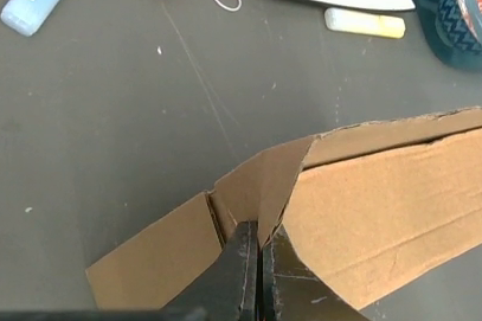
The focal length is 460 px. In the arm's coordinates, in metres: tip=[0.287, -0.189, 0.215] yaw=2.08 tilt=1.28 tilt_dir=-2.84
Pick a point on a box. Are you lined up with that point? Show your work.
Box: at (377, 201)
Going straight down, the gripper lands at: (174, 259)
Error right in the image: about 0.072 m
Error up in the image: about 0.025 m
Image right, in the arm's axes = (cos(yaw), sin(yaw)) = (cos(2.08), sin(2.08)) = (-0.487, 0.873)
Image up, in the arm's axes = (-sin(yaw), cos(yaw)) = (-0.873, -0.487)
Move = error right * image right + error up * image up = 0.072 * (-0.487, 0.873) + 0.025 * (-0.873, -0.487) = (-0.057, 0.051) m
Goal = tip + move = (0.287, -0.189) + (-0.057, 0.051) = (0.230, -0.138) m
Distance to move = sqrt((-0.057)^2 + 0.051^2) = 0.076 m
Lined up (within 0.02 m)? 0.076 >= 0.02, so no
